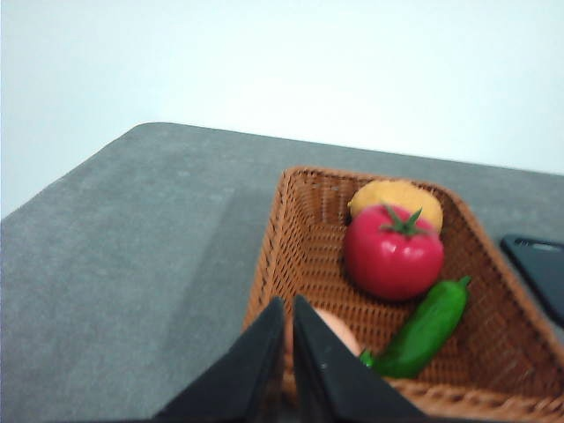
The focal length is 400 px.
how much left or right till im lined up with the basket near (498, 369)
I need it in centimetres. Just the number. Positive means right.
14.3
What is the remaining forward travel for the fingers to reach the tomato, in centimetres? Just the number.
18.1
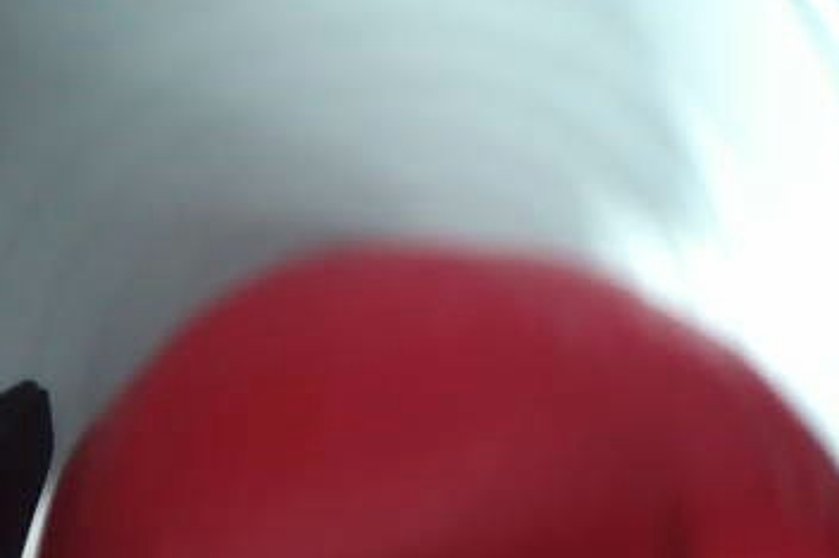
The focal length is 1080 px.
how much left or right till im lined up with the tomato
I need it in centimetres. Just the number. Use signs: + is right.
-0.5
